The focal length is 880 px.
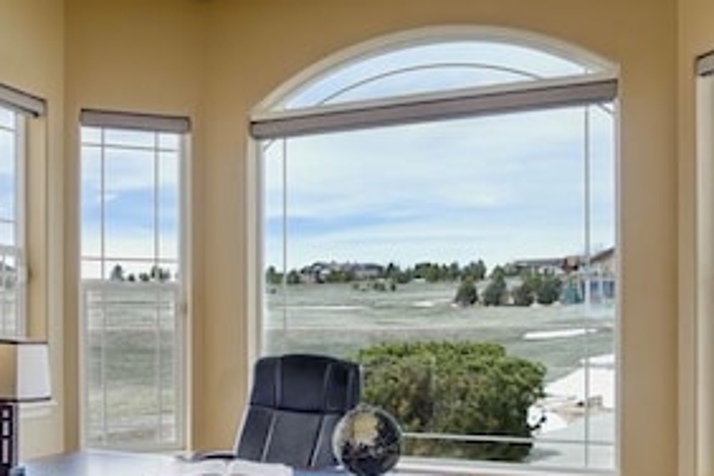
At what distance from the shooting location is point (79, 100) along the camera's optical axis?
4430mm

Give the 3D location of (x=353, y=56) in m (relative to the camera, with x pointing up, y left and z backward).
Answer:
(0.90, 0.03, -4.47)

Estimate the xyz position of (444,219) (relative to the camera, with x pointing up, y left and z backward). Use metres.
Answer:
(0.09, -0.41, -4.32)

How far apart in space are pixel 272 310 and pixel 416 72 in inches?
55.6

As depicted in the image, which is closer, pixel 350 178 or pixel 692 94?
pixel 692 94

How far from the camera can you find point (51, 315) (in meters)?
4.20

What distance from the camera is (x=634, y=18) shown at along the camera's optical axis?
13.0ft

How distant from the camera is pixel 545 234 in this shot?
415 centimetres

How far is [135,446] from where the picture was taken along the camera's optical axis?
442cm

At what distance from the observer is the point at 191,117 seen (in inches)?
183

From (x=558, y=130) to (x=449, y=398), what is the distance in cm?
135

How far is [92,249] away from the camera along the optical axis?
174 inches

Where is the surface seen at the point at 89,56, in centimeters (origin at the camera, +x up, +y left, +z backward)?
(93, 137, -448)

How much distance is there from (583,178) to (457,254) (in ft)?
2.20

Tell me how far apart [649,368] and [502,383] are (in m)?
0.66

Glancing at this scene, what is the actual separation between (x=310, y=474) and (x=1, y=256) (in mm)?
1912

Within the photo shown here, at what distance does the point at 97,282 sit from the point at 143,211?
1.45ft

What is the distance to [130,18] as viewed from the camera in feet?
15.0

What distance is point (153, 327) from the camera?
178 inches
